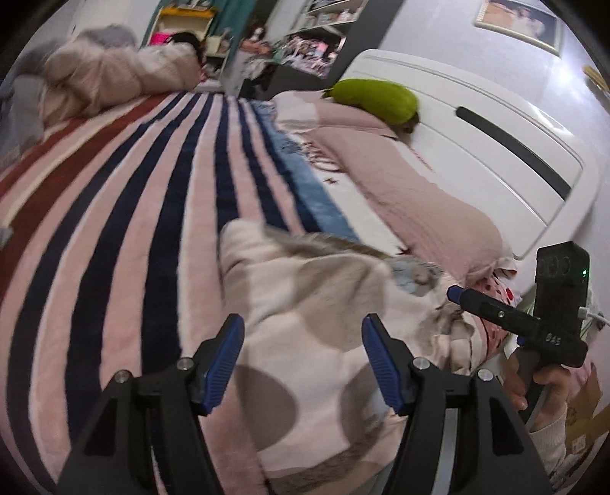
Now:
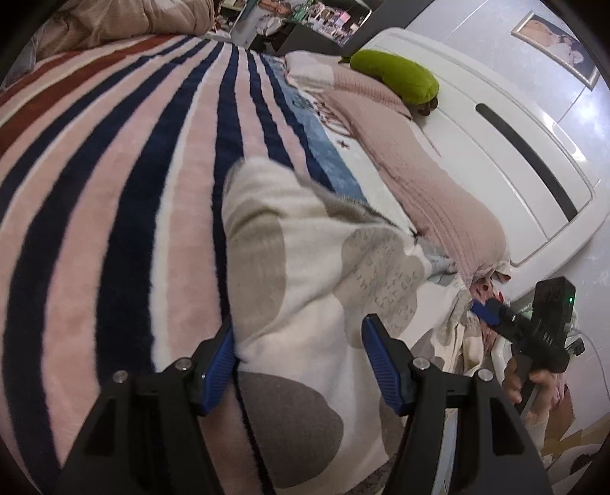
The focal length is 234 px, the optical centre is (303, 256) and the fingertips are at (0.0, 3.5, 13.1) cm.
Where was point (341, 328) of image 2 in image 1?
[311, 337]
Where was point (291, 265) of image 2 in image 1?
[254, 296]
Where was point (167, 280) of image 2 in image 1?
[189, 311]
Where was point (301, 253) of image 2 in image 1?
[262, 286]
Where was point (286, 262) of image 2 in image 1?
[249, 294]
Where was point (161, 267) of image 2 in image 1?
[184, 303]
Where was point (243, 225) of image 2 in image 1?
[228, 271]
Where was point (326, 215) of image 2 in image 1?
[285, 256]
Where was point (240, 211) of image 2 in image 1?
[227, 262]
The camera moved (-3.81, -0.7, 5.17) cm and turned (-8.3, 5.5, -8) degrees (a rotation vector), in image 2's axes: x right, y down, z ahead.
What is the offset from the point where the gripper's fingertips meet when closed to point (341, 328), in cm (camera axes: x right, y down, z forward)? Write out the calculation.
Same point in image 1: (311, 337)
Lens distortion: small
Without the rotation = (311, 337) rotated by (8.3, -5.5, 8) degrees = (280, 300)
Parallax in x = 280 - 341 = -61 px
Pixels from centre = 280 - 303 = -23 px
Depth = (focal length × move right - pixels from centre × move ahead) / parallax = (234 × (-3.81) - (-23) × 5.17) / (-61) = (-891.54 - (-118.91)) / (-61) = -772.63 / (-61) = 12.7 cm
Right of the camera ≈ 2.2 cm
Down from the camera ≈ 4.1 cm
Offset = (right, down, depth) - fingertips = (2.2, 4.1, 12.7) - (0.0, 3.5, 13.1) = (2.2, 0.6, -0.4) cm
Between the fingers? maybe
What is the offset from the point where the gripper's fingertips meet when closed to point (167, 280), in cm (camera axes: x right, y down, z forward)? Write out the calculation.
Same point in image 1: (189, 311)
Lens distortion: too large to triangulate
Depth by eye ≈ 11.6 cm
Right of the camera ≈ -7.7 cm
Down from the camera ≈ 1.4 cm
Offset = (right, down, depth) - fingertips = (-7.7, 1.4, 11.6) - (0.0, 3.5, 13.1) = (-7.7, -2.1, -1.5) cm
Between the fingers? no
